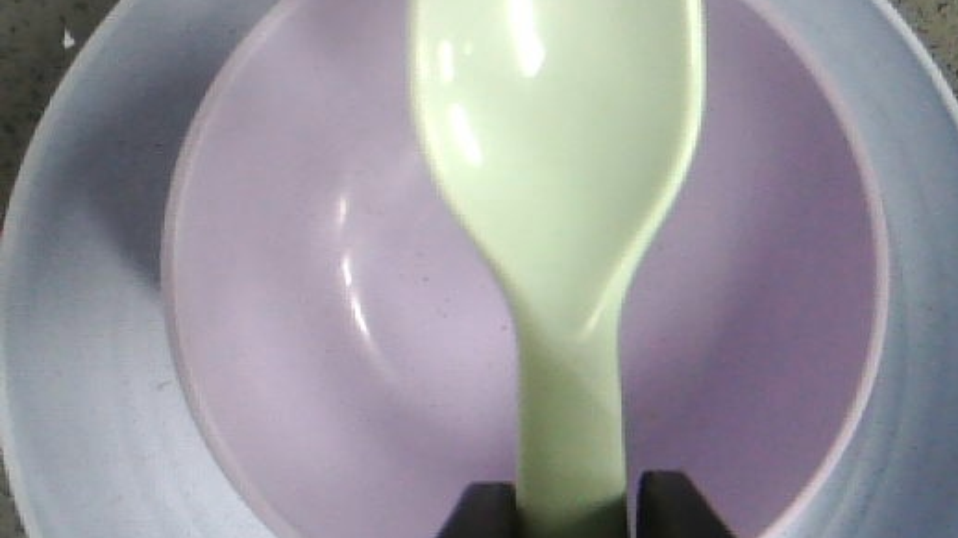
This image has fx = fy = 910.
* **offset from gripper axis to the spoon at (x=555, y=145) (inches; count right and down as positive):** (-0.1, -1.8)
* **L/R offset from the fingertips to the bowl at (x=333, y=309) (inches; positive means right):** -2.2
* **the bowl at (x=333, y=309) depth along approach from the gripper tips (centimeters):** 9.8
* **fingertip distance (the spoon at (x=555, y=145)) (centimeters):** 5.3
